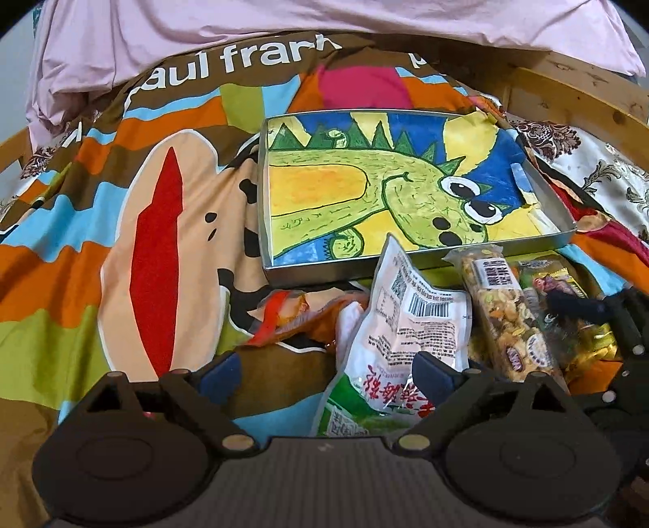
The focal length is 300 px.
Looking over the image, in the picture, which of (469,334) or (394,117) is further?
(394,117)

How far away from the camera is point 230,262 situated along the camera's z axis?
24.0cm

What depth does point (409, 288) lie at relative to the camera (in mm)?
201

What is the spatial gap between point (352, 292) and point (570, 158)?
432mm

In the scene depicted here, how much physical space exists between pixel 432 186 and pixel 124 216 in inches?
13.91

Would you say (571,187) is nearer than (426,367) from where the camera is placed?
No

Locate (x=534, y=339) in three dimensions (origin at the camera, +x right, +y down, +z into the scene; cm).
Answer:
(12.9, 3.5, 15.4)

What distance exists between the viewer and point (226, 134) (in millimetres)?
331

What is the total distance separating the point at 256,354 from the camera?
0.680 ft

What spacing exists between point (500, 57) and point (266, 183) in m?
0.660

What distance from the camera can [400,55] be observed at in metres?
0.434

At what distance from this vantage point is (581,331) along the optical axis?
6.49 inches

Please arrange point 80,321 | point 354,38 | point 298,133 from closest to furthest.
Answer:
1. point 80,321
2. point 298,133
3. point 354,38

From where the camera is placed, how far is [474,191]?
1.078 feet

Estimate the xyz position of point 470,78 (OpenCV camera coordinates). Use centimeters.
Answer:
(37.7, -53.7, 59.1)

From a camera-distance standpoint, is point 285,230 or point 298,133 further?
point 298,133

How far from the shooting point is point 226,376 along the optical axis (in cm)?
11.9

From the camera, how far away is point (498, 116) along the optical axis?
0.404m

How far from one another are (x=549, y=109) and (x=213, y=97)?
0.635 metres

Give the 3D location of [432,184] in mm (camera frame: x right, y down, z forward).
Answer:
(126, -118, 333)

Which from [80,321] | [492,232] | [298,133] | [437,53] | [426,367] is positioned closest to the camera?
[426,367]

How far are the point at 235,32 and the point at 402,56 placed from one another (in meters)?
0.315

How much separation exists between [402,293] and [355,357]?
6.3 cm
